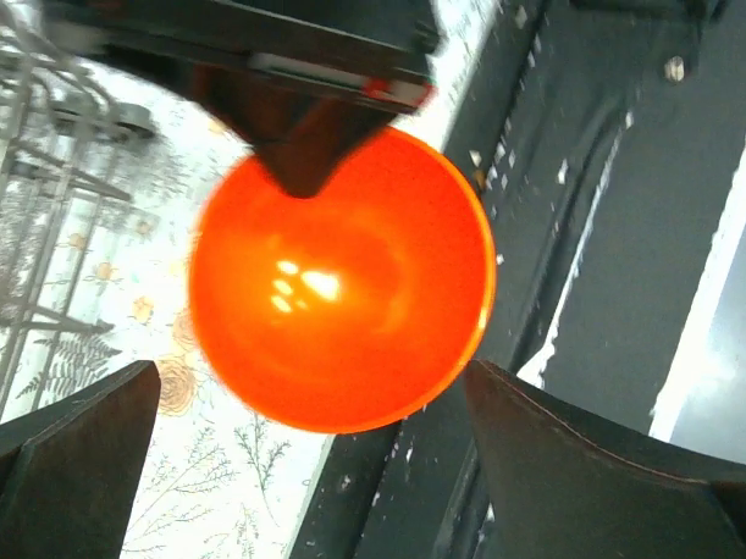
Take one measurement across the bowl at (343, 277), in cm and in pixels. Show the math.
Real span ≈ 11.3 cm
Edge pixels: (191, 317), (495, 254)
Span in the image = sqrt((495 - 191)^2 + (317 - 254)^2) = 310 px
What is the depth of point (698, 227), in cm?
26.9
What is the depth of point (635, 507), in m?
0.070
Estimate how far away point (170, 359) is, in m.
0.352
